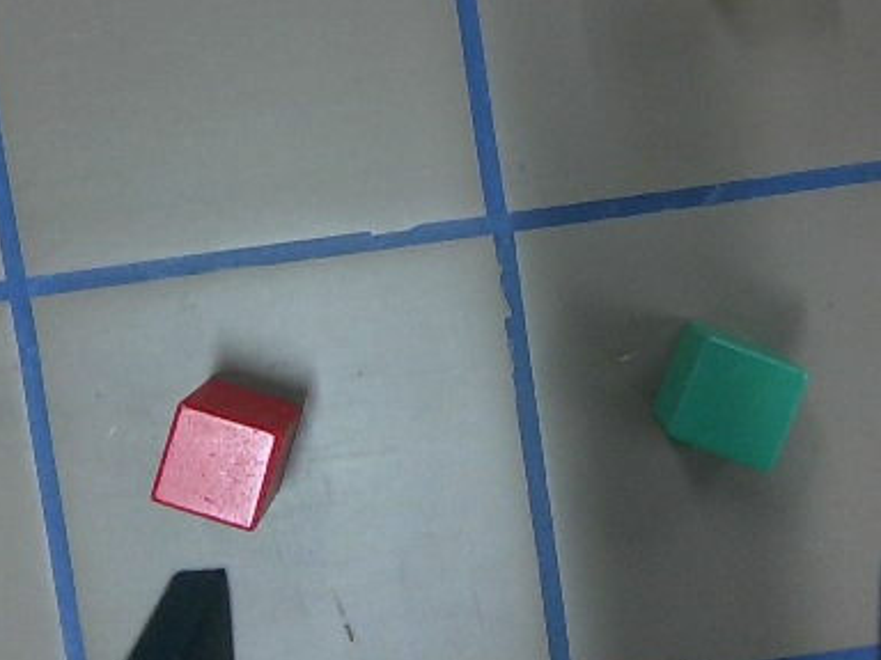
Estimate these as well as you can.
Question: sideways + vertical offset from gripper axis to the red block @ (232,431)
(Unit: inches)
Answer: Left 4.7 in / down 3.1 in.

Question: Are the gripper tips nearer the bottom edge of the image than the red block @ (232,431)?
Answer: Yes.

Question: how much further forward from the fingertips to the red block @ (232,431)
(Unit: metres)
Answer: 0.307 m.

